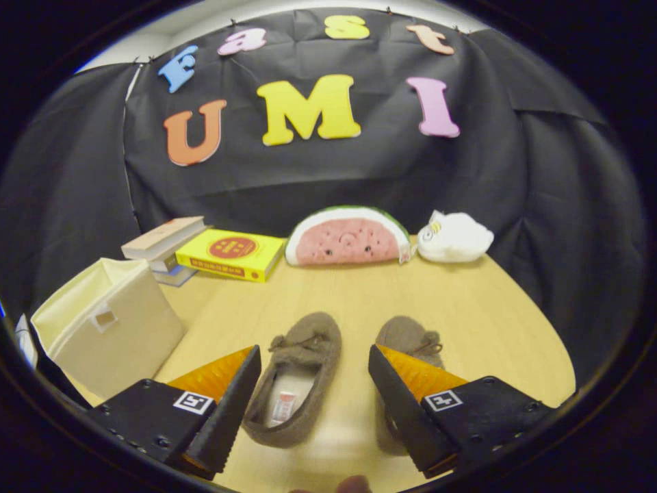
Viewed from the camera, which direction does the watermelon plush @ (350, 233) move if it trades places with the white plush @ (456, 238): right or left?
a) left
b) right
b) right
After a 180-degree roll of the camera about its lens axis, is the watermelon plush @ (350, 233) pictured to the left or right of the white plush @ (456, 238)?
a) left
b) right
b) right
